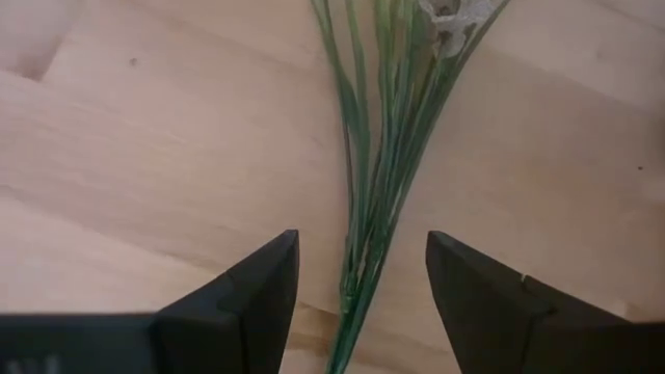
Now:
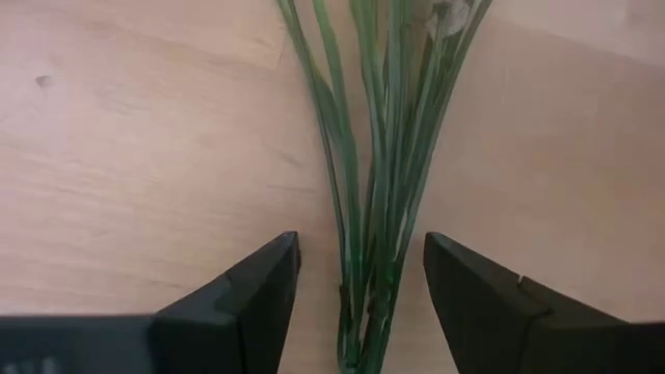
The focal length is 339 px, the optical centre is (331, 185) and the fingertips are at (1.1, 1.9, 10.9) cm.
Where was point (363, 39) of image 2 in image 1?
[382, 53]
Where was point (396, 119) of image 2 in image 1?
[401, 116]
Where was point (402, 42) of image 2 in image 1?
[411, 58]
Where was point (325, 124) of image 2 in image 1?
[346, 118]
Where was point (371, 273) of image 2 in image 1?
[371, 229]
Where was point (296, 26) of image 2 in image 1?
[331, 37]
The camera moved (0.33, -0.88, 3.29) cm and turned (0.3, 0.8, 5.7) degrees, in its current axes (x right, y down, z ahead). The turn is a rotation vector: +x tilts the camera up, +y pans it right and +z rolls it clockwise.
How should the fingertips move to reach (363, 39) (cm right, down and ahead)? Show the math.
Same point in image 1: (382, 53)
Lens distortion: small
Without the rotation = (382, 53) rotated by (-0.3, -0.8, -5.7) degrees = (364, 51)
Parallax in y = 51 - 39 = 12 px
Pixels from centre = 51 - 185 = -134 px
Depth = (focal length × move down - pixels from centre × move ahead) / parallax = (339 × (-0.88) - (-134) × 3.29) / 12 = (-298.32 - (-440.86)) / 12 = 142.54 / 12 = 11.9 cm
Right of the camera = (x - centre x) × depth / focal length = (363 - 331) × 11.9 / 339 = 1.1 cm
Down from the camera = (y - centre y) × depth / focal length = (39 - 185) × 11.9 / 339 = -5.1 cm
From the fingertips = (right, down, depth) - fingertips = (1.1, -5.1, 11.9) - (1.1, 1.9, 10.9) = (0.0, -7.0, 1.0) cm
Between the fingers? no
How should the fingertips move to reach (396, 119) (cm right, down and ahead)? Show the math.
Same point in image 1: (401, 116)
Lens distortion: small
Without the rotation = (401, 116) rotated by (-0.3, -0.8, -5.7) degrees = (389, 112)
Parallax in x = 389 - 396 = -7 px, too small to triangulate
Estimated depth ≈ 11.6 cm
Right of the camera = (x - centre x) × depth / focal length = (396 - 331) × 11.6 / 339 = 2.2 cm
Down from the camera = (y - centre y) × depth / focal length = (119 - 185) × 11.6 / 339 = -2.3 cm
From the fingertips = (right, down, depth) - fingertips = (2.2, -2.3, 11.6) - (1.1, 1.9, 10.9) = (1.1, -4.2, 0.7) cm
Between the fingers? no
